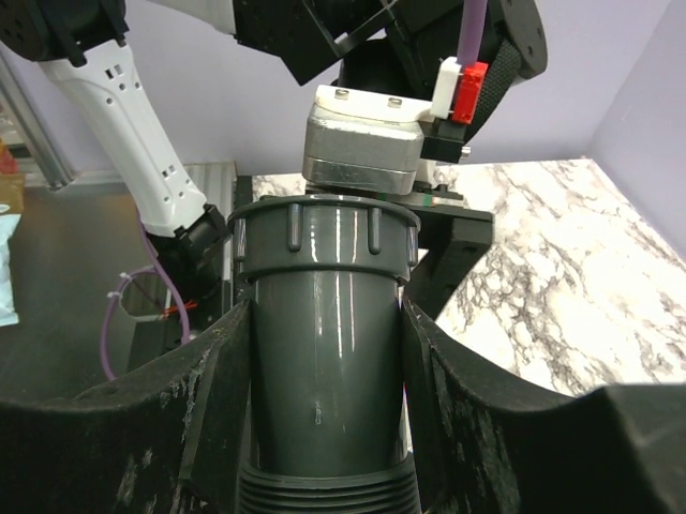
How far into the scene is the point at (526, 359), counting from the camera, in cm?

56.6

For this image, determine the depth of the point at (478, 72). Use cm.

15.1

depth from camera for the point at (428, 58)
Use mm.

218

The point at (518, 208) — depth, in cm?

76.6

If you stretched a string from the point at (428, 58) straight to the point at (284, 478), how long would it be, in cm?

20.4

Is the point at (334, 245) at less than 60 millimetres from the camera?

no

